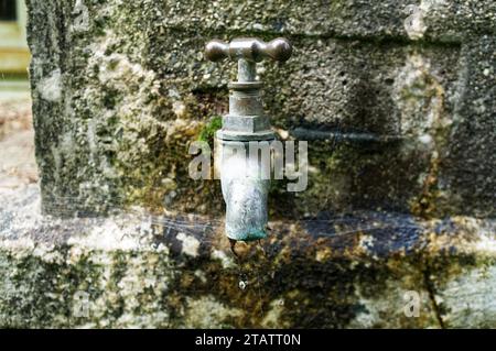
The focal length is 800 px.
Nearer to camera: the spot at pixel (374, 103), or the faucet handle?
faucet handle

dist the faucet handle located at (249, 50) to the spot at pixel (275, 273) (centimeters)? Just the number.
18.5

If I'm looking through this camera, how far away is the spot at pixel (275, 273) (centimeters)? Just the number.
60.5

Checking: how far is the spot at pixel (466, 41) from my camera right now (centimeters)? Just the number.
57.6

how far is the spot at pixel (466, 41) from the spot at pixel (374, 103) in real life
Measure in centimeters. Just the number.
7.9

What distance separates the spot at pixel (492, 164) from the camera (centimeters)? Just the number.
59.7

